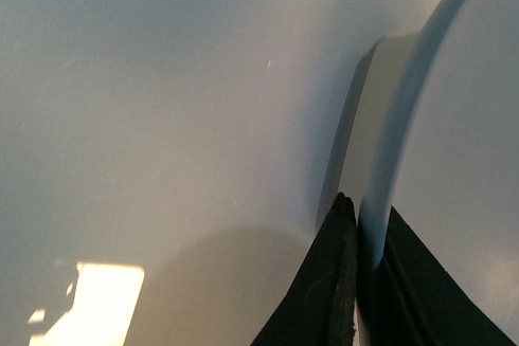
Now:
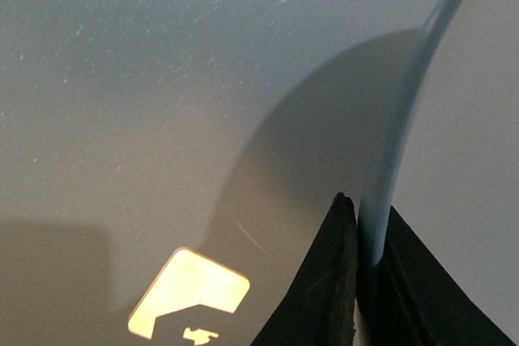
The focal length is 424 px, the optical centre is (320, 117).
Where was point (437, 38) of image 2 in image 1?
moved
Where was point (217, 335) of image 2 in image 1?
out of view
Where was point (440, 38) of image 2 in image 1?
moved
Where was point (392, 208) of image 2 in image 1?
on the gripper
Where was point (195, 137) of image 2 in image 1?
out of view
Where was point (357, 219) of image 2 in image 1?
on the gripper
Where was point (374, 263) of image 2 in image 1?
on the gripper
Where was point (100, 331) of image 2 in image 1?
out of view
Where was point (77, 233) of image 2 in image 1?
out of view
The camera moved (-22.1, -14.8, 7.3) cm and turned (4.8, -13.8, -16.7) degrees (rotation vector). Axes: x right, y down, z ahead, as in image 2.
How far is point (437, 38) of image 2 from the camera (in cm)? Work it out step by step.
In image 1: it moved, so can't triangulate
Depth ≈ 8.6 cm
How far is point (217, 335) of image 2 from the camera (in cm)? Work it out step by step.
In image 1: out of view, so can't triangulate
Depth ≈ 16.2 cm
